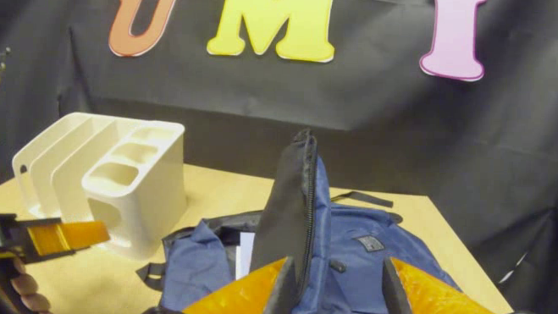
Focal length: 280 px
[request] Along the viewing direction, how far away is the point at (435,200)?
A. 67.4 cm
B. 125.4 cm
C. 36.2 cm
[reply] A. 67.4 cm
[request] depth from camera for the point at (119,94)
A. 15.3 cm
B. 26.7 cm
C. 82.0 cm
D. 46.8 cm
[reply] C. 82.0 cm
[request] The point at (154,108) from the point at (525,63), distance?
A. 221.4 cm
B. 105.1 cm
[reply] B. 105.1 cm
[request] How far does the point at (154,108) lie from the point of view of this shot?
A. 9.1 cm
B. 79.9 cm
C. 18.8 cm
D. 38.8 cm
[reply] B. 79.9 cm
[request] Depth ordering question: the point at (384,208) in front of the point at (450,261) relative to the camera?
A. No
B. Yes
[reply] A. No
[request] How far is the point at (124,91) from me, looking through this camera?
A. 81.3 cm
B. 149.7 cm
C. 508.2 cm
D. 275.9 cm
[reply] A. 81.3 cm
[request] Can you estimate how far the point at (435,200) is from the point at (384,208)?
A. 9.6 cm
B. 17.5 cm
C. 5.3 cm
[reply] B. 17.5 cm
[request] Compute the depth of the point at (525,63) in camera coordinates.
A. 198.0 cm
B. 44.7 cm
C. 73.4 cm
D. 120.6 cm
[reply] B. 44.7 cm
